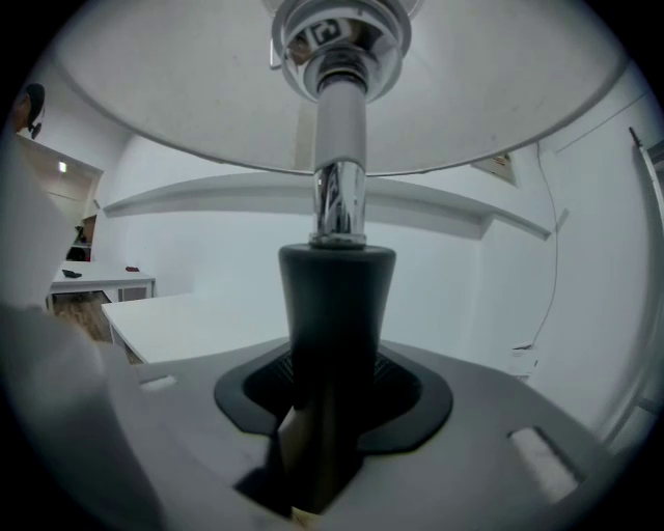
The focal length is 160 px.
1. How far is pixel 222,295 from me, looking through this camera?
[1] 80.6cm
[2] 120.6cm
[1] 80.6cm
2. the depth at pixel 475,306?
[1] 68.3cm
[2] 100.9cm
[1] 68.3cm
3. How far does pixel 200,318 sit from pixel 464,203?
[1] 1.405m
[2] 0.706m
[1] 1.405m
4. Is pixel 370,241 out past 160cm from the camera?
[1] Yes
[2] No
[2] No
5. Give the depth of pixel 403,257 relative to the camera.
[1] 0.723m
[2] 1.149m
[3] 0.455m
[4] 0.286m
[1] 0.723m
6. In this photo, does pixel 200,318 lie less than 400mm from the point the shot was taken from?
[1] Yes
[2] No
[2] No
